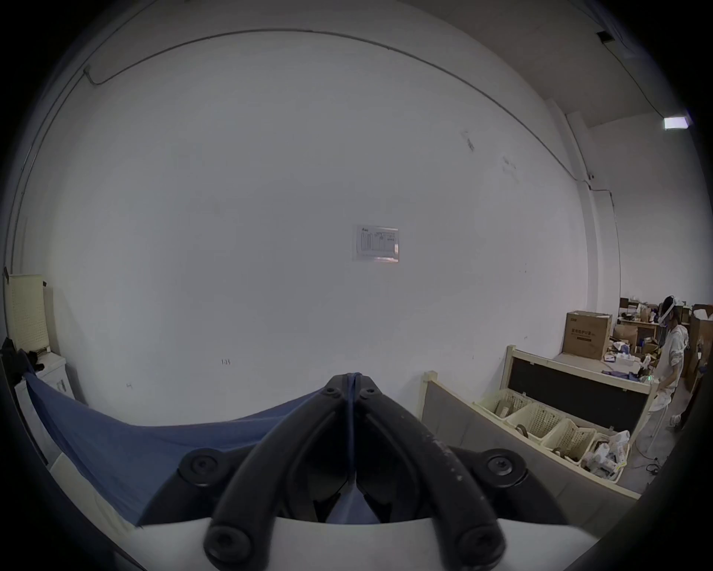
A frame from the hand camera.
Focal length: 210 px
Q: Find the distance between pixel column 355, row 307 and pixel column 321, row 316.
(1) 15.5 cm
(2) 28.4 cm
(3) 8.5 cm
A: 1
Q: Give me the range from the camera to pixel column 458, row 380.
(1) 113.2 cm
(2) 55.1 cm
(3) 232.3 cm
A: 1
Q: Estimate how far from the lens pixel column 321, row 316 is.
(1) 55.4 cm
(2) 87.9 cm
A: 2
